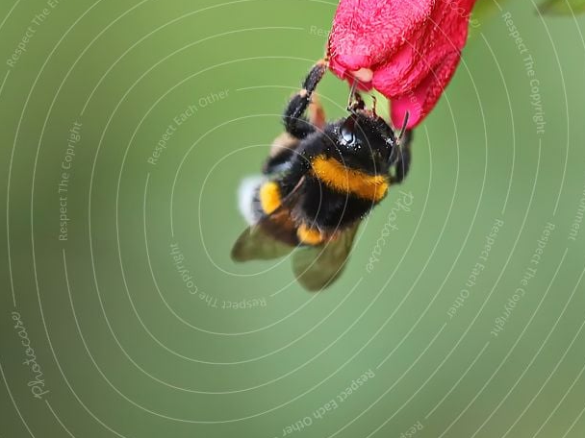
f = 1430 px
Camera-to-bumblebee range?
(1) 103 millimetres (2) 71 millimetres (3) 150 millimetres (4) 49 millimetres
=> 1
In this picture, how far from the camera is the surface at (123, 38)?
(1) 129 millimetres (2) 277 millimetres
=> 1
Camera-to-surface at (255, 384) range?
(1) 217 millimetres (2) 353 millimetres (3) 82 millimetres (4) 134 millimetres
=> 4
